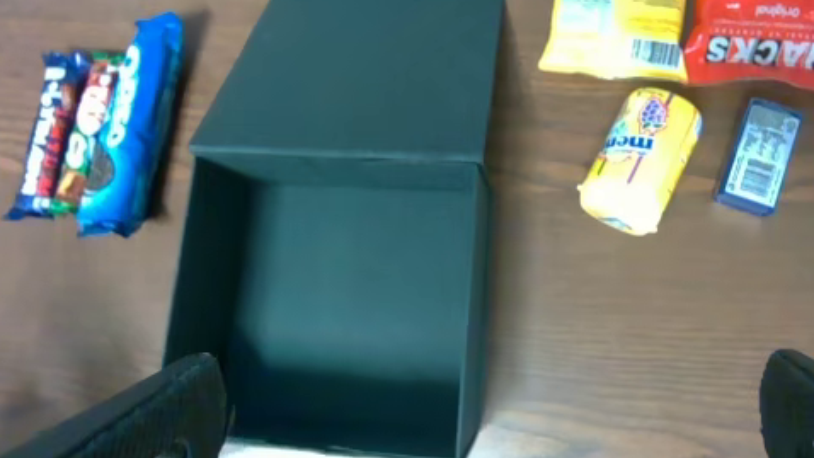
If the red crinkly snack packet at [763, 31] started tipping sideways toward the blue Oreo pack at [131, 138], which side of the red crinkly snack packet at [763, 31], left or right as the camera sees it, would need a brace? left
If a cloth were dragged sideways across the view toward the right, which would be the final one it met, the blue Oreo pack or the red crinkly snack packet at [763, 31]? the red crinkly snack packet
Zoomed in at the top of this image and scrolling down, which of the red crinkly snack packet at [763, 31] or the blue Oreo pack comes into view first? the red crinkly snack packet
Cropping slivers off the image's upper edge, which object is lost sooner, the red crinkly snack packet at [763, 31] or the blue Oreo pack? the red crinkly snack packet
